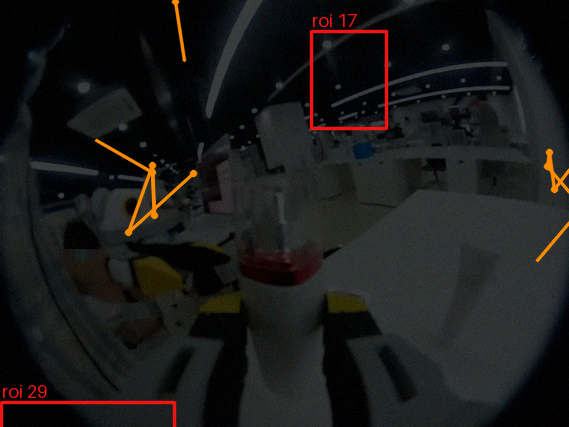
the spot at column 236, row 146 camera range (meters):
5.21
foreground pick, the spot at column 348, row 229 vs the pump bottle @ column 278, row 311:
pump bottle @ column 278, row 311
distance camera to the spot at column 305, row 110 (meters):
4.90
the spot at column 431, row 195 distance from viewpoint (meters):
0.69
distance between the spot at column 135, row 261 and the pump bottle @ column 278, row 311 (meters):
0.12
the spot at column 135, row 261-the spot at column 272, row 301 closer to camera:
spot at column 272, row 301
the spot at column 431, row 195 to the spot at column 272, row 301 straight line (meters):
0.95
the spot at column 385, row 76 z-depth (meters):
3.28
